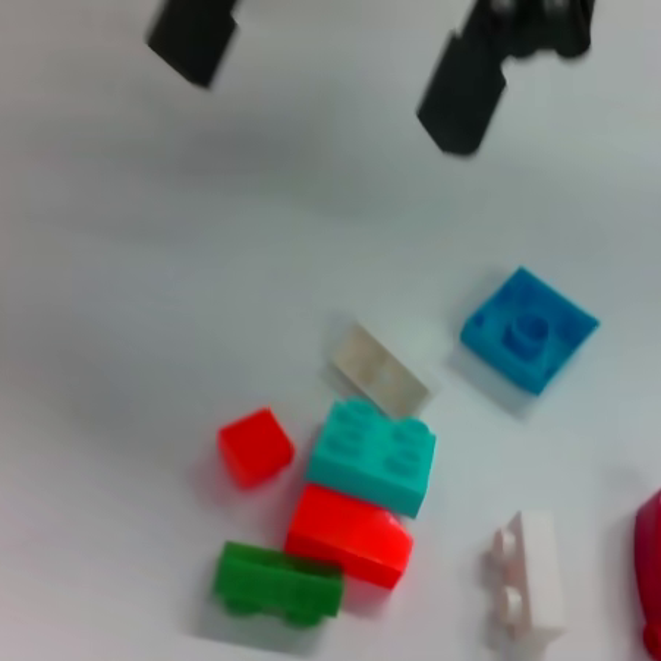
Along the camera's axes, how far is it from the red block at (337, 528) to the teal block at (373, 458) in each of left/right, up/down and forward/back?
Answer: 0.9 centimeters right, 1.7 centimeters up and 0.7 centimeters forward
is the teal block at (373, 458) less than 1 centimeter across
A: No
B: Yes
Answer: A: No
